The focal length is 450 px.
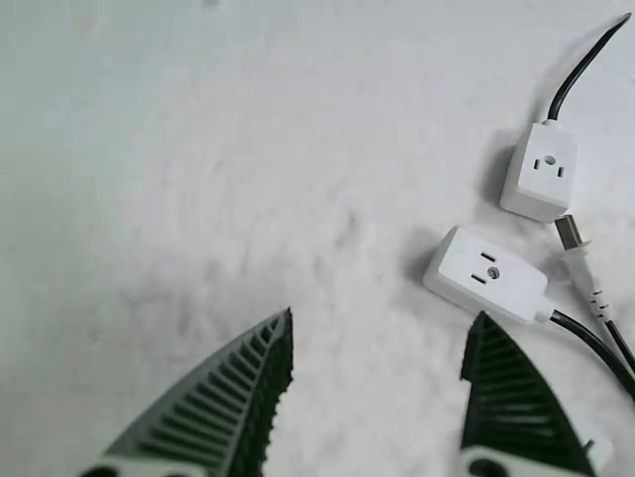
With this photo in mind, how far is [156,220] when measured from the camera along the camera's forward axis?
231 millimetres

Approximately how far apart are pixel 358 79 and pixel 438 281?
13.8cm

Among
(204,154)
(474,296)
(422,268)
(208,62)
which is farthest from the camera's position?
(208,62)

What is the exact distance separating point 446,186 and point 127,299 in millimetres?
173

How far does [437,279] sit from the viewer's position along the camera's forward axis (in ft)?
0.667

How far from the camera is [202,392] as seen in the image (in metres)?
0.092

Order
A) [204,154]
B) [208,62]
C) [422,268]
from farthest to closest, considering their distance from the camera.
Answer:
1. [208,62]
2. [204,154]
3. [422,268]

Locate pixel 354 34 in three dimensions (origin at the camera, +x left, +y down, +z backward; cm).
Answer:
(-2.4, -13.1, -28.8)

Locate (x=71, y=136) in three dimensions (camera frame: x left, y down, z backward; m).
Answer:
(0.137, -0.057, -0.250)

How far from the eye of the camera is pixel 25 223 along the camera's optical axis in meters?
0.228

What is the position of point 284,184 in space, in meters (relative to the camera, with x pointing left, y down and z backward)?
(0.018, -0.030, -0.242)

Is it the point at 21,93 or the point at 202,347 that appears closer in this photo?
the point at 202,347

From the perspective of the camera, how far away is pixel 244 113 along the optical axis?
260 mm

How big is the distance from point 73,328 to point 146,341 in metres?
0.034

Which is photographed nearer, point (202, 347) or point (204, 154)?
point (202, 347)

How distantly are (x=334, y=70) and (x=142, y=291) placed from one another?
17.1 centimetres

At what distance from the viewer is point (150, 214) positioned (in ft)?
0.762

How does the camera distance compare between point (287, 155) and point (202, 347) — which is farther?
point (287, 155)

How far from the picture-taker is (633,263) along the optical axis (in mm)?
229

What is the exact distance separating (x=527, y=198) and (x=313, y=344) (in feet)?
0.418

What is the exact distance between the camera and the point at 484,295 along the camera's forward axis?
0.655ft

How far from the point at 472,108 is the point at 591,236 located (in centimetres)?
9.6

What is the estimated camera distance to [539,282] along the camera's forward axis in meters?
0.205
